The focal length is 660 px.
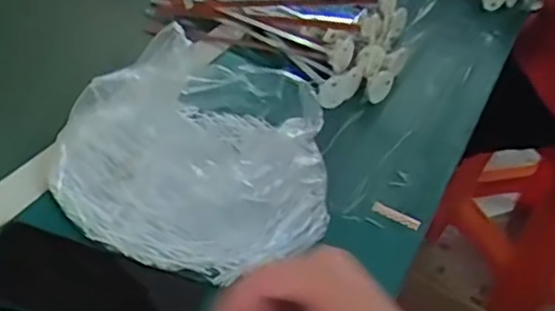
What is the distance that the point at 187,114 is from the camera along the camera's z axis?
2.206 feet

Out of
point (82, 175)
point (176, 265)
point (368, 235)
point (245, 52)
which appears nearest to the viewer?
point (176, 265)

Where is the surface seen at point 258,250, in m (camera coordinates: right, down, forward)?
(-0.016, 0.077, 0.537)

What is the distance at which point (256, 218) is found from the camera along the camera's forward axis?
551 millimetres

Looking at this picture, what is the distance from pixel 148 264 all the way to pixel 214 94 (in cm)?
21.3

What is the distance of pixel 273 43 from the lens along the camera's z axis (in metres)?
0.844

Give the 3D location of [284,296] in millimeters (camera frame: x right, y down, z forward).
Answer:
(4, 76, 358)

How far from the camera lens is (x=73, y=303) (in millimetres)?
535

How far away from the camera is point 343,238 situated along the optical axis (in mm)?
631

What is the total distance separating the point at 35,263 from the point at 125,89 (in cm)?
17.4

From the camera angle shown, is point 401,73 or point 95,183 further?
point 401,73

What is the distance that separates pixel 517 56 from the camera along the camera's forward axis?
1.134 meters

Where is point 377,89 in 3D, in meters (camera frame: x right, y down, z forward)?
(0.116, -0.078, 0.789)

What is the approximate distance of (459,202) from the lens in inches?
70.55

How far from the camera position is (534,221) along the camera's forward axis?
1.525 m

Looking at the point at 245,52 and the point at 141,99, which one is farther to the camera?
the point at 245,52

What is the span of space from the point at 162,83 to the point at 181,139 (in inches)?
2.82

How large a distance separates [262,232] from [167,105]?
0.163m

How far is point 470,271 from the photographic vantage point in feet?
5.556

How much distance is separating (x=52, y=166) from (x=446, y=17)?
28.23 inches

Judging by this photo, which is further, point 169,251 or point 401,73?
point 401,73

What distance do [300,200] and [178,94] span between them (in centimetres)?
16.4

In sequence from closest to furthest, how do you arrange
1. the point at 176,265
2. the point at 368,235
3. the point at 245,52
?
the point at 176,265 → the point at 368,235 → the point at 245,52
